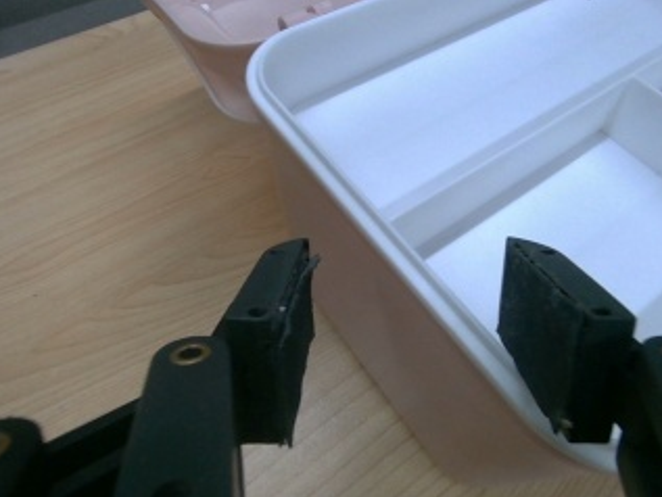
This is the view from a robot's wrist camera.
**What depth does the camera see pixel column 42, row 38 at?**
Roughly 130.6 cm from the viewpoint.

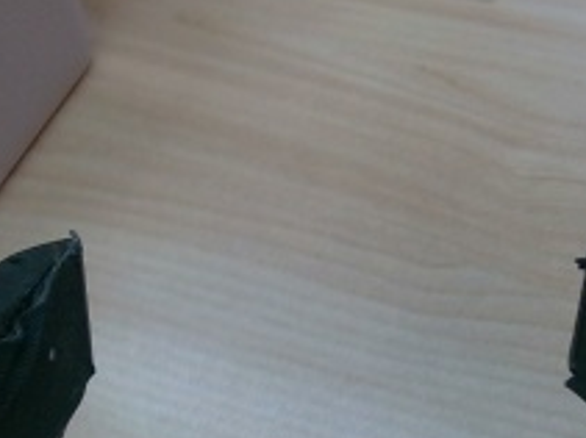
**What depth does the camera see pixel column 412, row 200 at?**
Roughly 23.1 cm from the viewpoint.

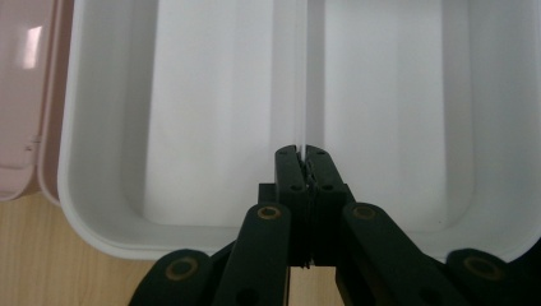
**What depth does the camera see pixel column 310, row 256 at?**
Roughly 8.4 cm from the viewpoint.

